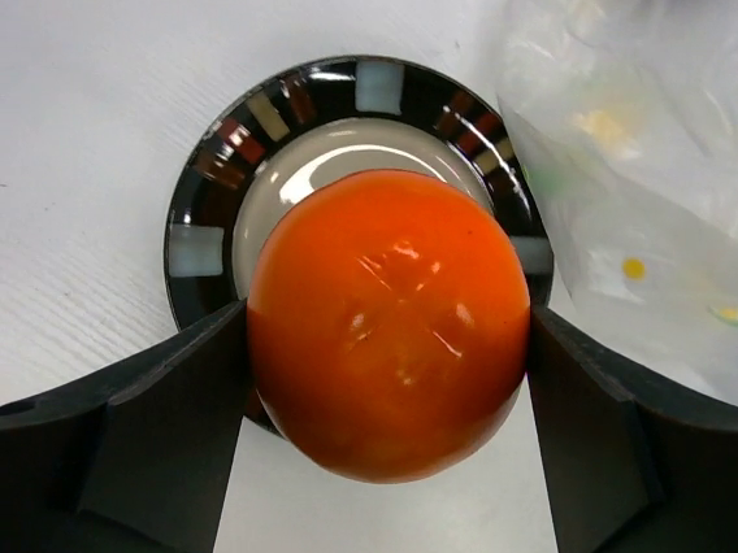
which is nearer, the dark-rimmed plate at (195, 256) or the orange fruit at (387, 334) Should be the orange fruit.
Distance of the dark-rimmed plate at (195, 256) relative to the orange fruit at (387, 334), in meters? Around 0.190 meters.
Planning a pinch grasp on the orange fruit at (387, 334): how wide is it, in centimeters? I'd put it at 7.0 centimeters.
